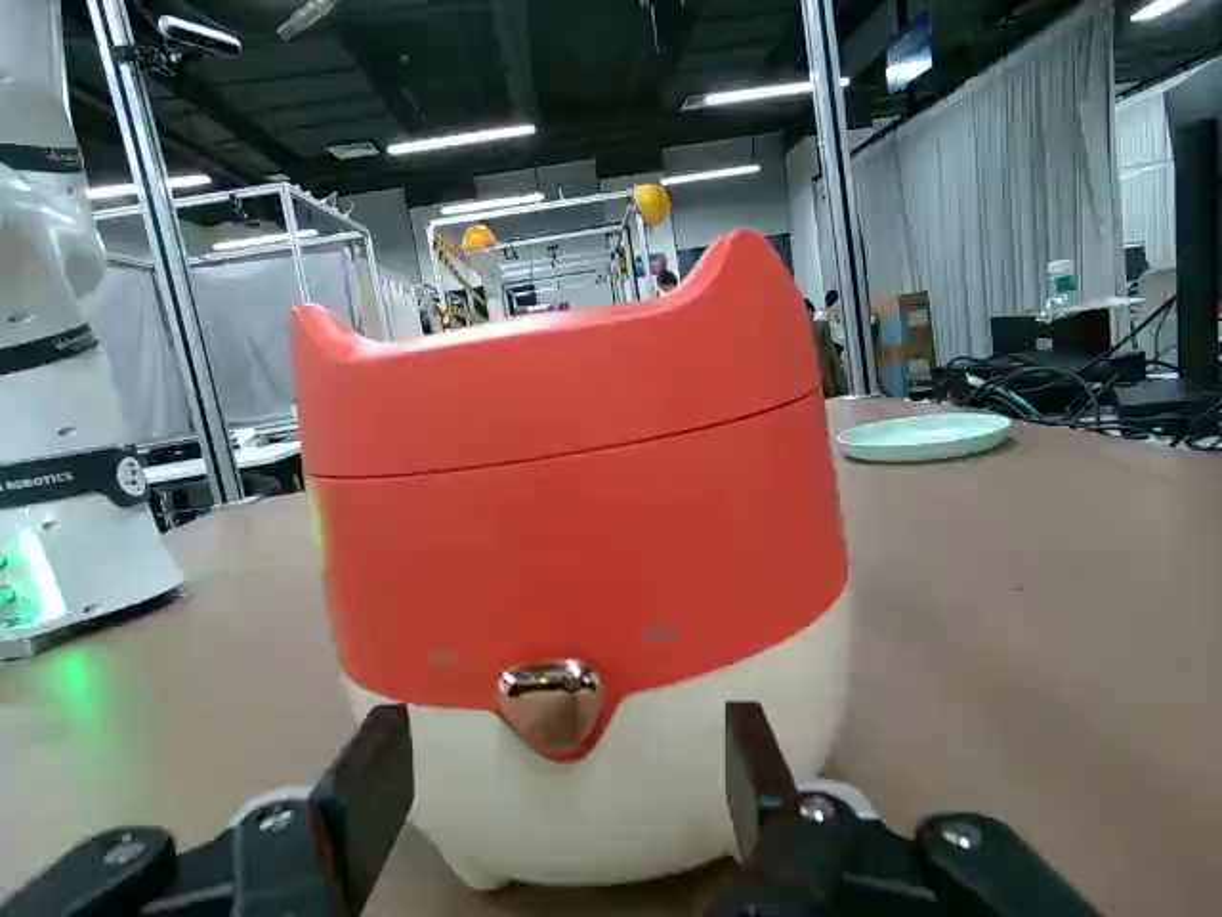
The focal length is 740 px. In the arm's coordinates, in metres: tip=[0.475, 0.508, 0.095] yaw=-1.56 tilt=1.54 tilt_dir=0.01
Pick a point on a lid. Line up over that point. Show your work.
Lid: at (558, 383)
Spot straight below the gripper: below the image
Offset right in the image ≈ 0.005 m
Offset up in the image ≈ 0.030 m
Image right, in the arm's axes = (cos(yaw), sin(yaw)) = (cos(-1.56), sin(-1.56)) = (0.011, -1.000)
Image up, in the arm's axes = (-sin(yaw), cos(yaw)) = (1.000, 0.011)
Move = offset right · image right + offset up · image up = 0.005 · (0.011, -1.000) + 0.030 · (1.000, 0.011) = (0.030, -0.005) m
New position = tip + move = (0.475, 0.508) + (0.030, -0.005) = (0.505, 0.503) m
Distance to move = √(0.030² + (-0.005)²) = 0.030 m
Already lined up (within 0.02 m)? 0.030 ≥ 0.02, so no
